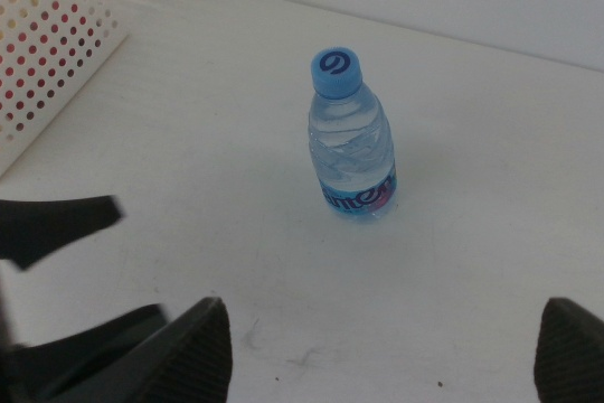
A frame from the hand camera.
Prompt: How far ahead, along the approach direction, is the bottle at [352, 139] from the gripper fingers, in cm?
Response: approx. 24.4 centimetres

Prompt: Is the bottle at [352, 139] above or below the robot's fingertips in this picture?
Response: above

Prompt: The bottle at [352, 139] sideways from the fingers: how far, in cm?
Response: left by 0.8 centimetres

